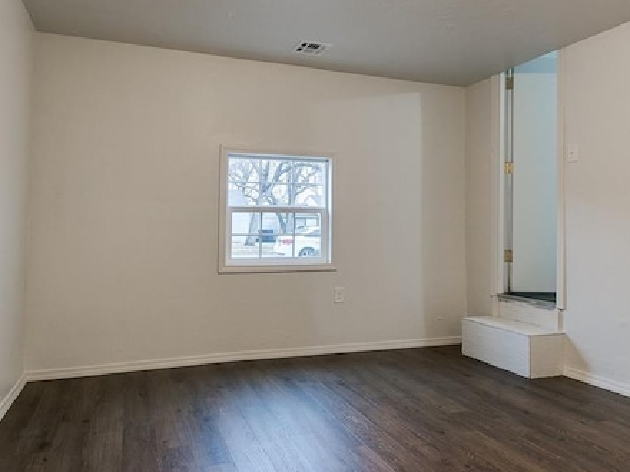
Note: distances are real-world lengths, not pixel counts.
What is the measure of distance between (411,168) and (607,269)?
1876 mm

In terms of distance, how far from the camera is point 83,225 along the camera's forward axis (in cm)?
378

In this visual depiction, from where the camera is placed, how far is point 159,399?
127 inches

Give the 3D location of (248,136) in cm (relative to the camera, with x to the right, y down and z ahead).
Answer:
(-53, -80, 416)

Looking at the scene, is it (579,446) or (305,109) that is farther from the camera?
(305,109)

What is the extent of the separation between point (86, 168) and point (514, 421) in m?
3.25

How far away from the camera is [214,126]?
4074mm

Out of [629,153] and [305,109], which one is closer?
[629,153]

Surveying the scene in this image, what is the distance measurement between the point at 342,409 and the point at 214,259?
1623 mm

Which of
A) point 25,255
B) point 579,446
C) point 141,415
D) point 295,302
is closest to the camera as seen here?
point 579,446

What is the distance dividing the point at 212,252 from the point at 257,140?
3.13 ft

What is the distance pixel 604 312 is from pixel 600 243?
0.46 m

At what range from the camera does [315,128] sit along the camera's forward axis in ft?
14.3

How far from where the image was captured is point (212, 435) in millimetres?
2674

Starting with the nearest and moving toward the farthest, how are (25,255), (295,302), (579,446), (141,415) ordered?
(579,446)
(141,415)
(25,255)
(295,302)

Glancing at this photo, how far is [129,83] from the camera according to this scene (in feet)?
12.7

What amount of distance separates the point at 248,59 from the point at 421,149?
172 centimetres

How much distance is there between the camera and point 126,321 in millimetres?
3880

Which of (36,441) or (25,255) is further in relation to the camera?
(25,255)

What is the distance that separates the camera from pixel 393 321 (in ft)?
15.2

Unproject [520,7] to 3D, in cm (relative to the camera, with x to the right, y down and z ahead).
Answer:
(124, -138, 304)

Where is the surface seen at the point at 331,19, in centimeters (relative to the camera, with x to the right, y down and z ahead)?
(11, -139, 329)

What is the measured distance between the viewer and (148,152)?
3.92m
